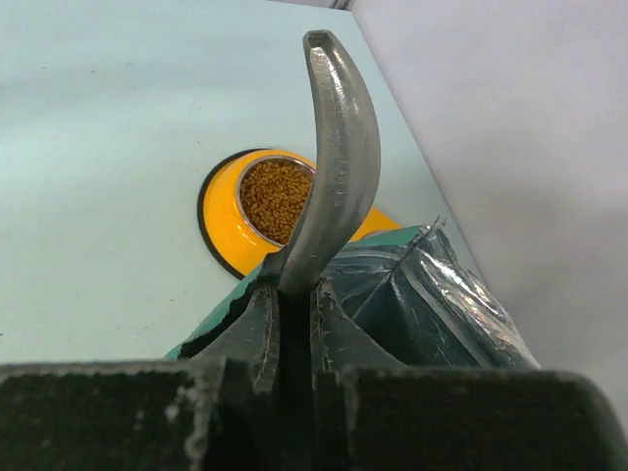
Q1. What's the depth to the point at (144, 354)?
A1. 0.436 meters

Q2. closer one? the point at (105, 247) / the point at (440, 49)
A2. The point at (105, 247)

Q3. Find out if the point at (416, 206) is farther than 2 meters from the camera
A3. No

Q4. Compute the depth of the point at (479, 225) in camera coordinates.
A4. 0.690 meters

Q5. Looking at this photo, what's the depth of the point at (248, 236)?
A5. 0.504 meters

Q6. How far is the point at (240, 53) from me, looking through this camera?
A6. 0.692 meters

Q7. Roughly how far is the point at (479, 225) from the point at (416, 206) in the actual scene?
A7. 0.104 meters

